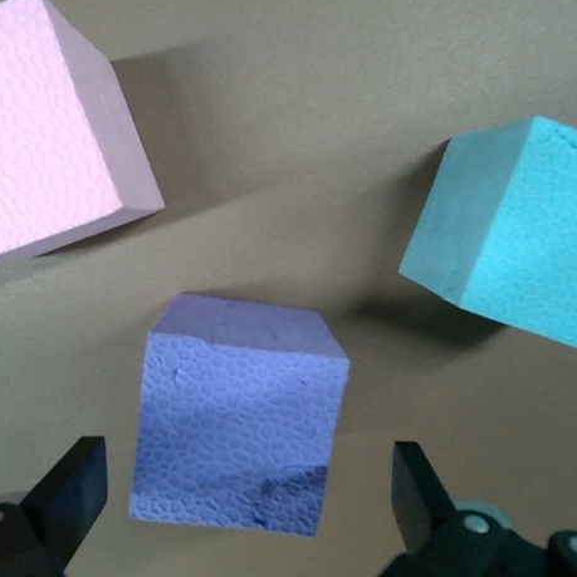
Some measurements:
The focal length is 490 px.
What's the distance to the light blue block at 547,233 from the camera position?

Approx. 5.5 inches.

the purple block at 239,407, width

Approx. 2.3 inches.

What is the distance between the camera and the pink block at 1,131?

Approx. 5.0 inches.

